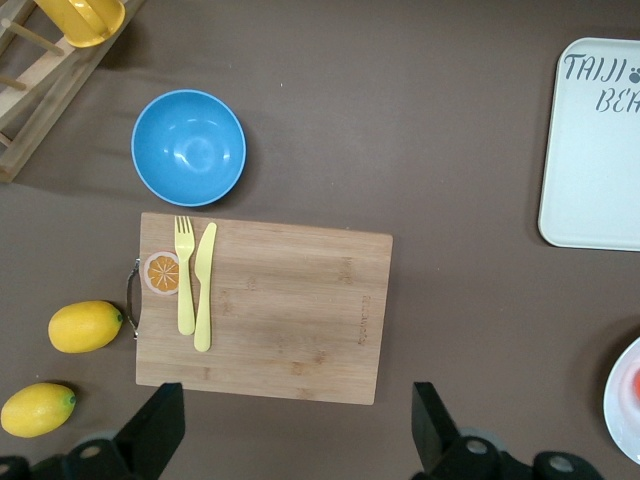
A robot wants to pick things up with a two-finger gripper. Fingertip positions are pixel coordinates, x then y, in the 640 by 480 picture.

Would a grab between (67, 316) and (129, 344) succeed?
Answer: No

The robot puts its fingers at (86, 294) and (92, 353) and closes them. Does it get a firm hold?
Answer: Yes

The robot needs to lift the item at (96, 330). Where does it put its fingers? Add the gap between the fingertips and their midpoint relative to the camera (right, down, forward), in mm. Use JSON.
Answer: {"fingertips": [[89, 354], [90, 293]], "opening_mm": 82, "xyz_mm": [-302, 103, 497]}

